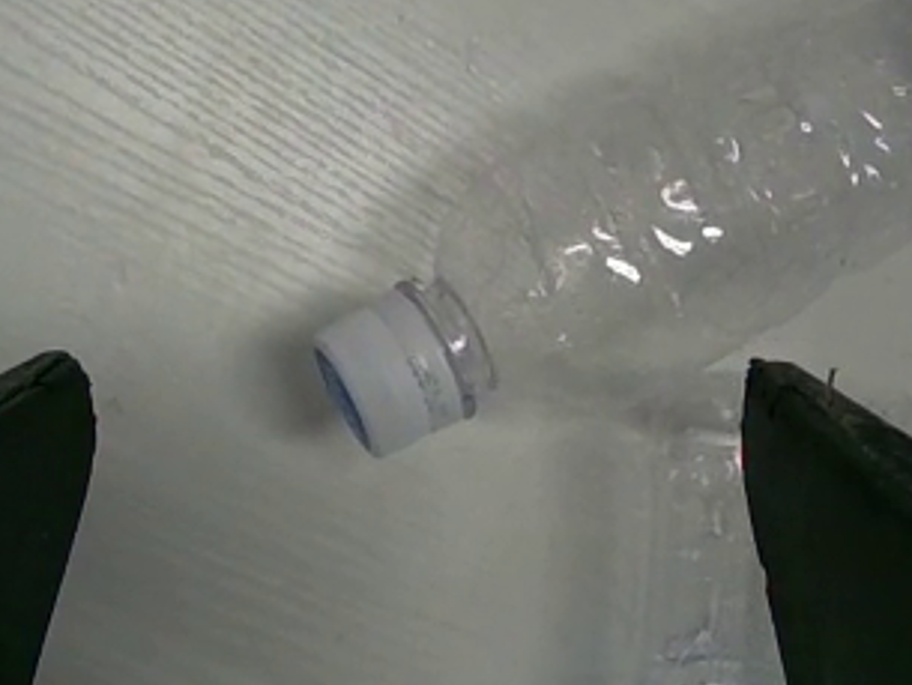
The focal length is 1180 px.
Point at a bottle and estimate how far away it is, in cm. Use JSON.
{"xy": [671, 225], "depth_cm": 25.1}
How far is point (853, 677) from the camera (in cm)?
10.6
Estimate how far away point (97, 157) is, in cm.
25.7
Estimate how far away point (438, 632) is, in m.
0.285
